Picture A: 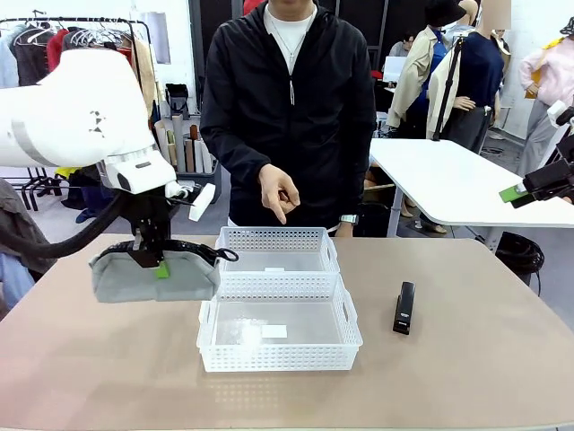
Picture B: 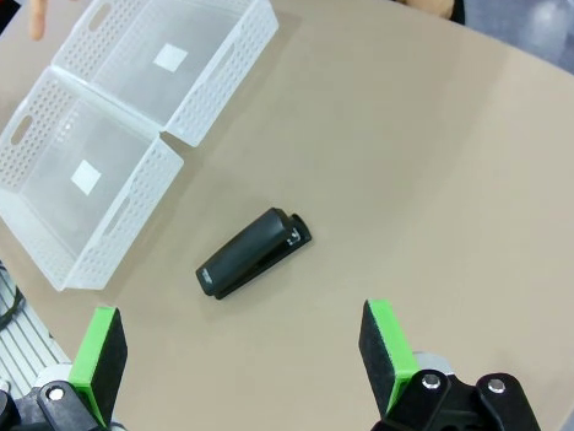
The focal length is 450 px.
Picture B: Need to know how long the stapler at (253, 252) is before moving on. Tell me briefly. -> Around 121 mm long.
